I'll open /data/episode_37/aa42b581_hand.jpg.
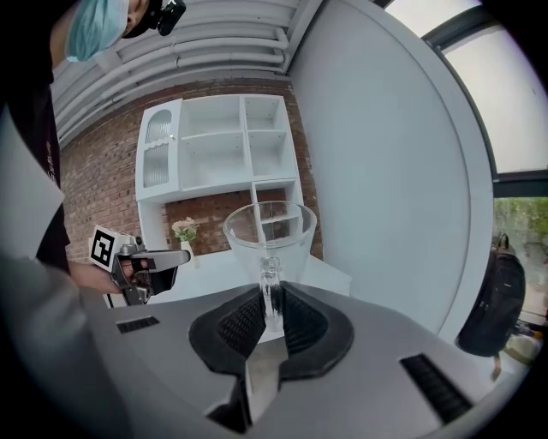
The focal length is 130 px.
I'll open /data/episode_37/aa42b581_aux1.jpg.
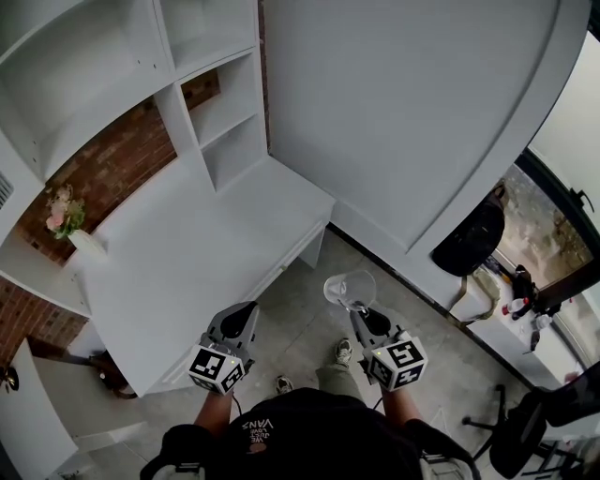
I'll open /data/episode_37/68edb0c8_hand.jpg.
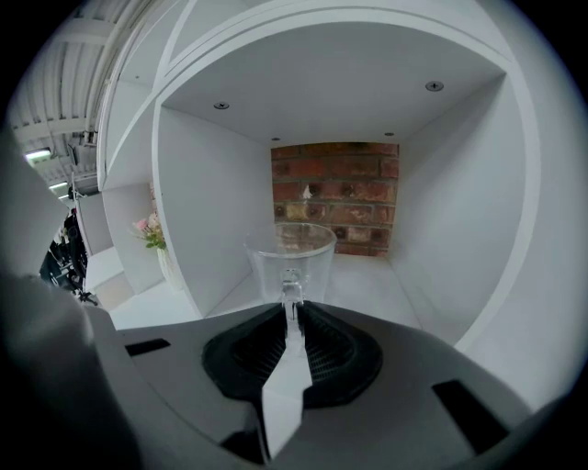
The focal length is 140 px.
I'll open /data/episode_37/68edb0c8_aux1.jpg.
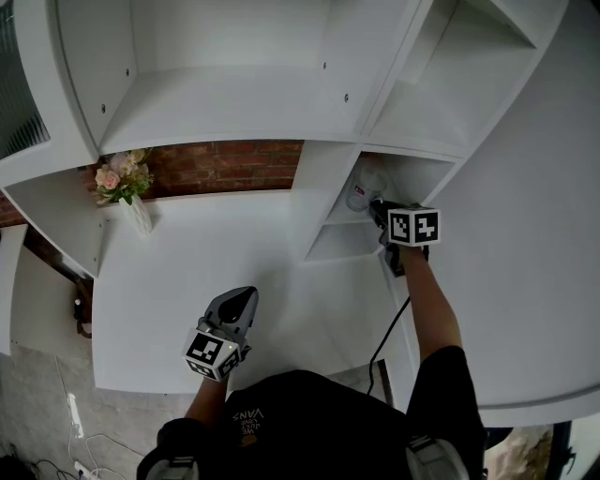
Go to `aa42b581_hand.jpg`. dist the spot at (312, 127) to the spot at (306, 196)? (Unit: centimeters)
They're about 64.8 centimeters apart.

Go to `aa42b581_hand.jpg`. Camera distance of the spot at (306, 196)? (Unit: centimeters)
116.2 centimeters.

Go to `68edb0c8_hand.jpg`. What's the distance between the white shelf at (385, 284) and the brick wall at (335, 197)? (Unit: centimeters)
roughly 23.2 centimeters

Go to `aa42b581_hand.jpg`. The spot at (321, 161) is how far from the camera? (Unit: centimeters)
About 101.1 centimeters.

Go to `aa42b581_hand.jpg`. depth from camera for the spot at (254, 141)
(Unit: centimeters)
The spot at (254, 141) sits about 84.1 centimeters away.

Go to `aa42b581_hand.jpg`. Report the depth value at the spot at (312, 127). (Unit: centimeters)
101.0 centimeters, roughly.

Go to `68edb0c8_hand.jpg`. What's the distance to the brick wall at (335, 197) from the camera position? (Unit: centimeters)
Maybe 34.2 centimeters.

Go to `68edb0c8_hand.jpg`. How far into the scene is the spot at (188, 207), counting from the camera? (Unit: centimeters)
Estimated at 11.8 centimeters.

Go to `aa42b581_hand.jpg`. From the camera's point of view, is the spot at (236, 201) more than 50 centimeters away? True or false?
true

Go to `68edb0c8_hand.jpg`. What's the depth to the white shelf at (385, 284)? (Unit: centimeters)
Depth: 19.4 centimeters.

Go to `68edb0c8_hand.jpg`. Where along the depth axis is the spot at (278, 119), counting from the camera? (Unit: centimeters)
That's 14.4 centimeters.

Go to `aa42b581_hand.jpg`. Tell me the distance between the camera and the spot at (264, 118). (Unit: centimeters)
I'd estimate 97.1 centimeters.

